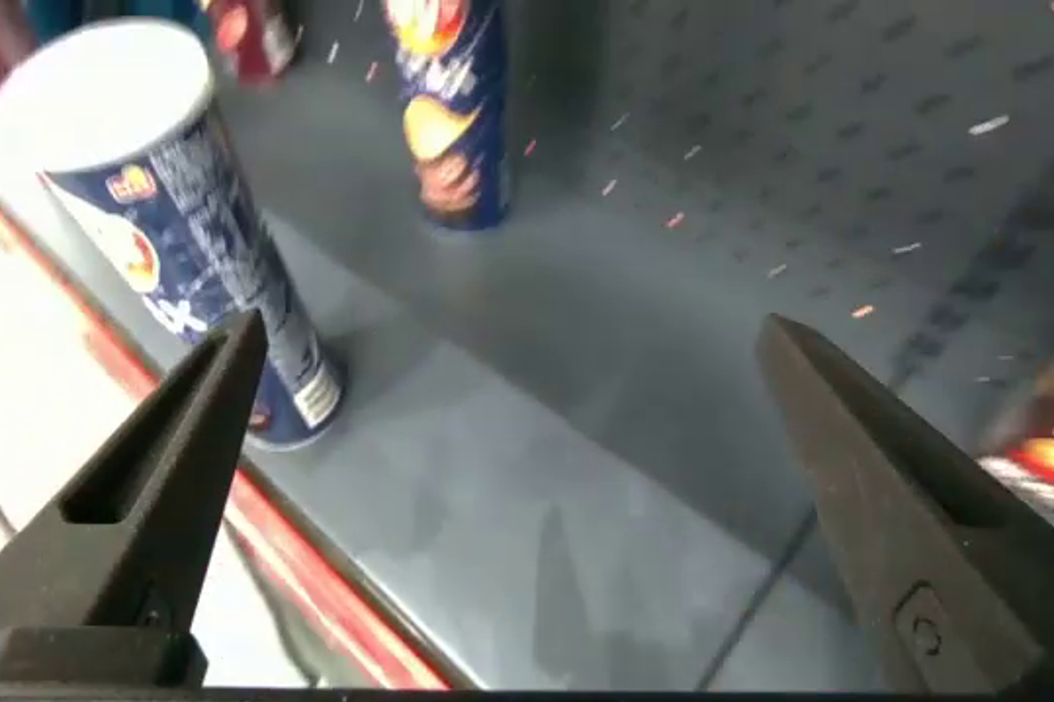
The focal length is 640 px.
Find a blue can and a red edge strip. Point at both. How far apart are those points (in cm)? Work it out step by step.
Blue can: pixel (448, 30), depth ~ 32.4 cm
Red edge strip: pixel (352, 628), depth ~ 31.3 cm
Gap across the image ~ 30.5 cm
Depth gap = 32.4 - 31.3 = 1.1 cm
Straight-line distance = sqrt(gap across the image**2 + depth gap**2) = sqrt(30.5**2 + 1.1**2) = 30.5 cm
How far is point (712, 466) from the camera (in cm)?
32.9
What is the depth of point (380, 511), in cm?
33.3
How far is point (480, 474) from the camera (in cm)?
33.9
